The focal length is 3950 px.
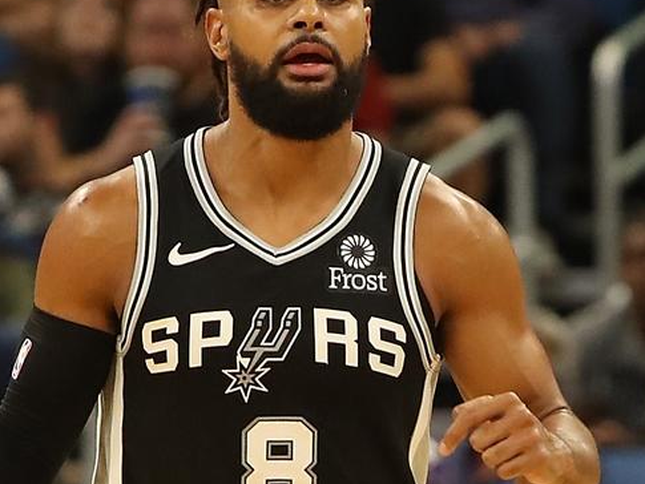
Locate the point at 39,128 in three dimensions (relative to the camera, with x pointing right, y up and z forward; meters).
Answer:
(-1.16, 0.47, 16.17)

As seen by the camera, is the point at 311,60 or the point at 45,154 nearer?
the point at 311,60

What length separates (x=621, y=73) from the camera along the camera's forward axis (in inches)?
707

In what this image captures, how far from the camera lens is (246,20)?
708cm

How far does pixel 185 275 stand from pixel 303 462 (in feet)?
1.38

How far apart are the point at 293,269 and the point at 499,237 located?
0.41 m

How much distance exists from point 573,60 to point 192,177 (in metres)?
10.3

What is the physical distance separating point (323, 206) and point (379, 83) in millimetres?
9256

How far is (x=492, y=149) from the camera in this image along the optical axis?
1618cm

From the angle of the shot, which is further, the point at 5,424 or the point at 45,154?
the point at 45,154

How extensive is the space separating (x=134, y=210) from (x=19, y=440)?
18.7 inches

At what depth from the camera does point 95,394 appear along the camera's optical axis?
7299mm

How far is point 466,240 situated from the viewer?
7.16 meters

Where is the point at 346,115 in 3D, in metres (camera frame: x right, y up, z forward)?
(0.04, 0.23, 7.12)

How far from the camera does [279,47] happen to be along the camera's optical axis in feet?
22.9

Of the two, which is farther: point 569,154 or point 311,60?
point 569,154

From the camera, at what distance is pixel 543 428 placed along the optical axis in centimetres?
667

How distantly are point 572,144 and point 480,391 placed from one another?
1076cm

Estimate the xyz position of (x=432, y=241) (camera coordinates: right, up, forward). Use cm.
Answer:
(20, 0, 717)

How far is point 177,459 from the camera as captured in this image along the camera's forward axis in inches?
274

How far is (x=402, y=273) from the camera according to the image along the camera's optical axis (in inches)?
280
